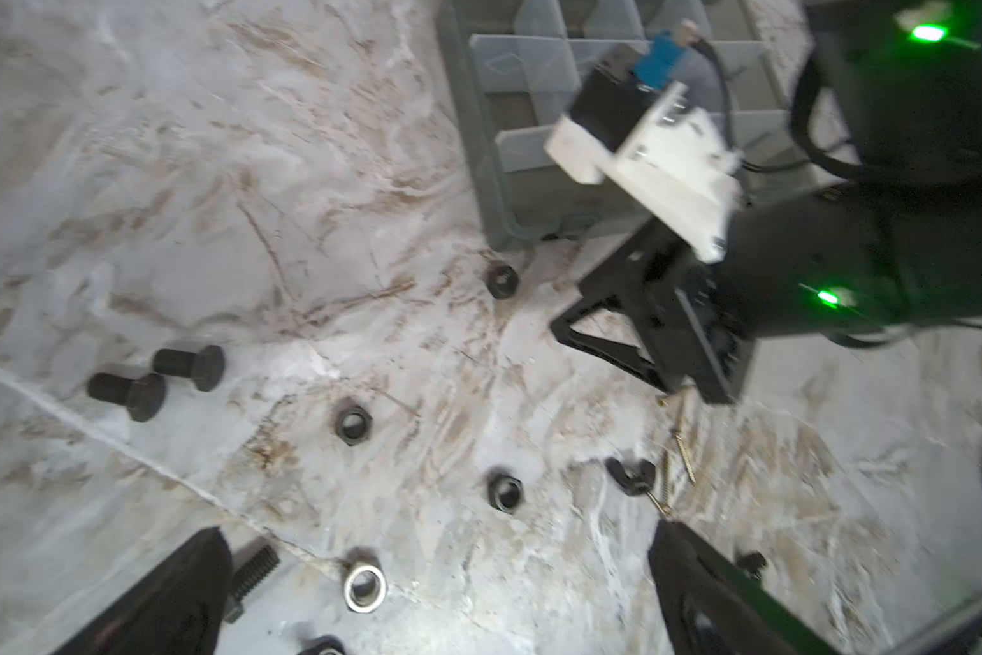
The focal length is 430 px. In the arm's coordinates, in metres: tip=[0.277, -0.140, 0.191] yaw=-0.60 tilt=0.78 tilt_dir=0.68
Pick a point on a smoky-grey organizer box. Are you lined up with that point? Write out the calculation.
Smoky-grey organizer box: at (576, 11)
Going straight down, the gripper lands at: (357, 480)
Gap right in the image ≈ 0.168 m
Gap up in the image ≈ 0.362 m
Image right, in the arm's axes = (cos(yaw), sin(yaw)) = (cos(-0.60), sin(-0.60)) = (0.825, -0.565)
Image up, in the arm's axes = (-sin(yaw), cos(yaw)) = (0.565, 0.825)
Move = gap right × image right + gap up × image up = 0.168 × (0.825, -0.565) + 0.362 × (0.565, 0.825) = (0.343, 0.204) m
Goal = tip + move = (0.277, -0.140) + (0.343, 0.204) = (0.620, 0.064) m
Distance to move = √(0.343² + 0.204²) = 0.399 m
Lined up (within 0.02 m)? 0.399 ≥ 0.02, so no
